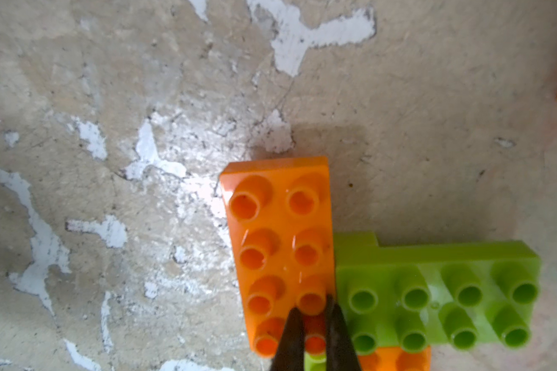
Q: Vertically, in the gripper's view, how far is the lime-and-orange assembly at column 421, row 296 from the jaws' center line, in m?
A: 0.013 metres up
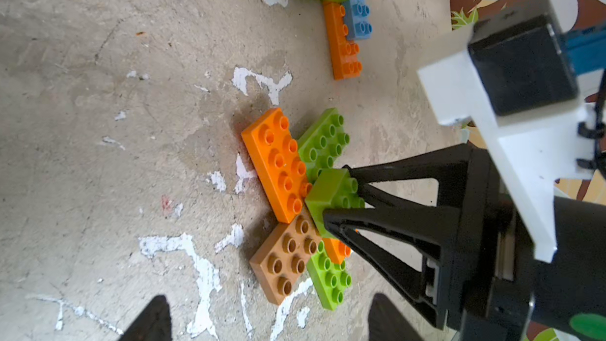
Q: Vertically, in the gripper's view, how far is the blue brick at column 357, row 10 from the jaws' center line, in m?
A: 0.041 metres up
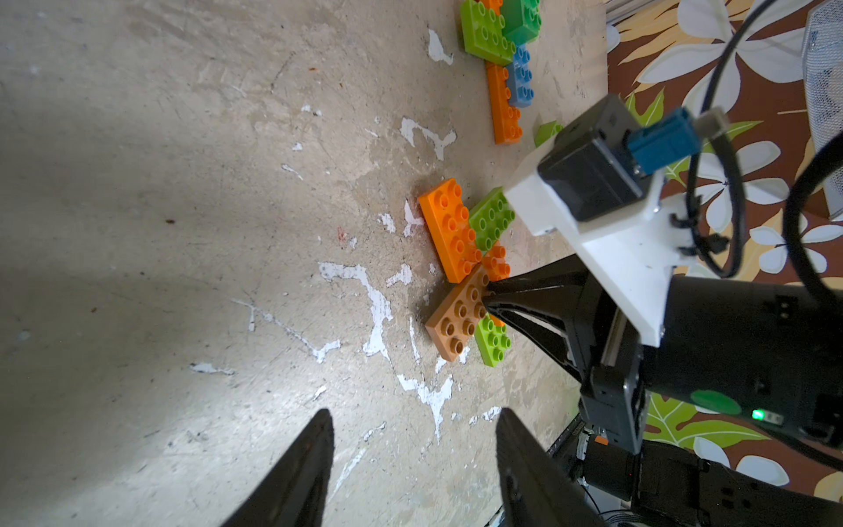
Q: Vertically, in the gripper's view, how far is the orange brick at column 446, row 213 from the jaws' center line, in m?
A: 0.024 metres up
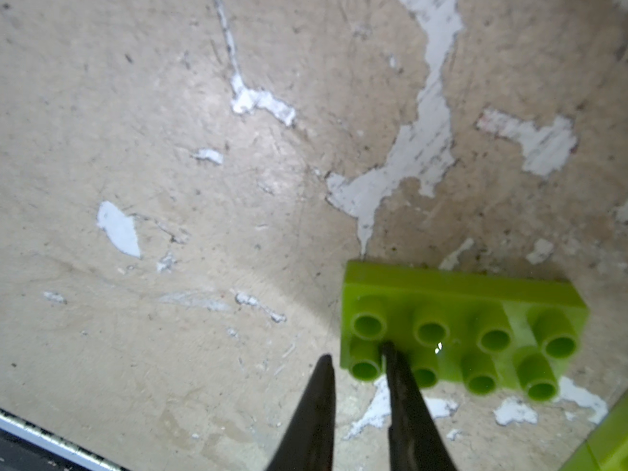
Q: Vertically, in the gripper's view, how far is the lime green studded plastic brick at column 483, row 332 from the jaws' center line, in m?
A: 0.022 metres up
